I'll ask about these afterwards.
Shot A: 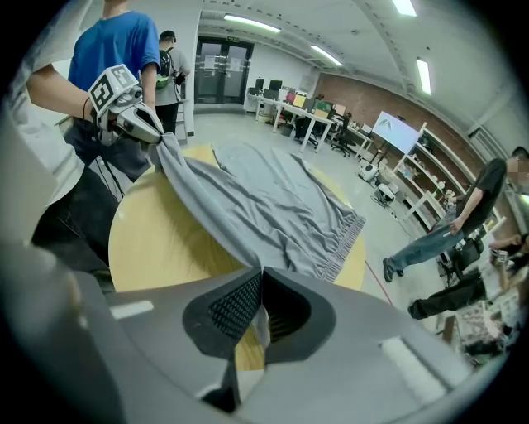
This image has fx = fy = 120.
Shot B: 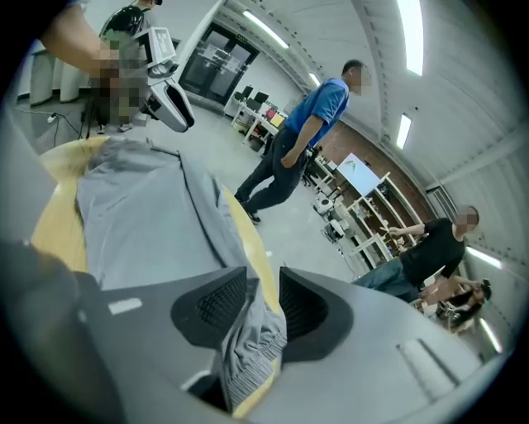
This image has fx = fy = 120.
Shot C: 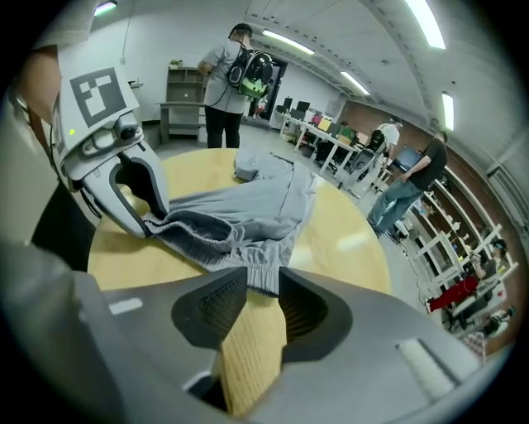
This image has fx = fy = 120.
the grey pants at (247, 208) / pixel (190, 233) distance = 99 millimetres.
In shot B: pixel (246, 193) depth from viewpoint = 1344 millimetres.
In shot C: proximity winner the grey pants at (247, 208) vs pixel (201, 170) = The grey pants at (247, 208).
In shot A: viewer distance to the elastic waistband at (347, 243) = 225 millimetres.
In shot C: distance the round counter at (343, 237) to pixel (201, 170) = 337 millimetres.
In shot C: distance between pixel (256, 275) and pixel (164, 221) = 142 millimetres.
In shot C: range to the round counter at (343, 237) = 222 millimetres.
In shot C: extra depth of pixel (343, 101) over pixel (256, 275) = 3912 millimetres.
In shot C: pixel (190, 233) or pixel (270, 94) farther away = Pixel (270, 94).
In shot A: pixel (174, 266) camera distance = 156 millimetres.
